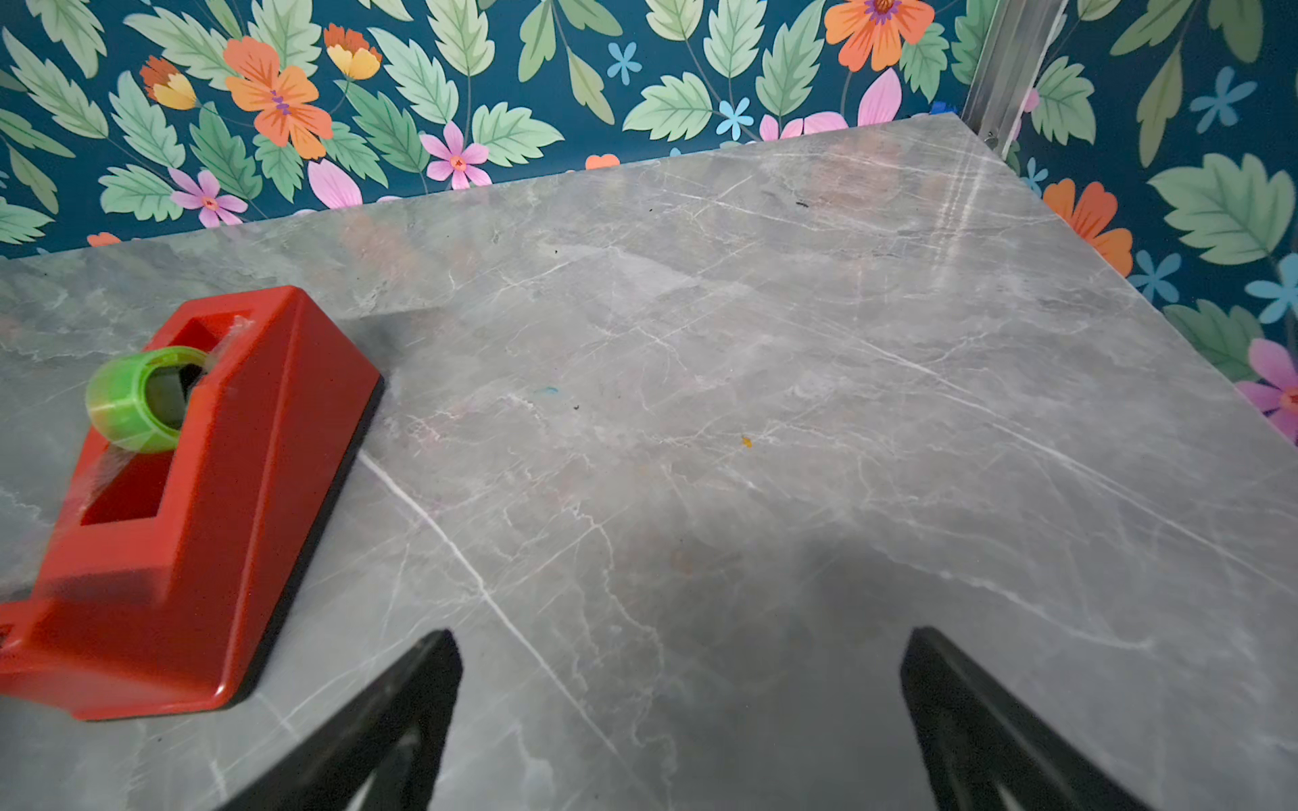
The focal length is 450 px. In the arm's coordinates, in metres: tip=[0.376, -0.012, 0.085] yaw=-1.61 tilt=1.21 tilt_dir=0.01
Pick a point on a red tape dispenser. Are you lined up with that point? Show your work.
Red tape dispenser: pixel (186, 530)
Where the gripper would land, going straight down: (705, 716)
Offset right in the picture ≈ -0.174 m
Offset up in the picture ≈ 0.047 m
Picture right, in the arm's axes = (cos(yaw), sin(yaw)) = (cos(-1.61), sin(-1.61)) = (-0.039, -0.999)
Picture up, in the arm's axes = (-sin(yaw), cos(yaw)) = (0.999, -0.039)
Move = offset right × picture right + offset up × picture up = -0.174 × (-0.039, -0.999) + 0.047 × (0.999, -0.039) = (0.054, 0.172) m
New position = tip + move = (0.376, -0.012) + (0.054, 0.172) = (0.430, 0.160) m
Length of the move = √(0.054² + 0.172²) = 0.180 m
Lined up (within 0.02 m)? 0.180 ≥ 0.02, so no
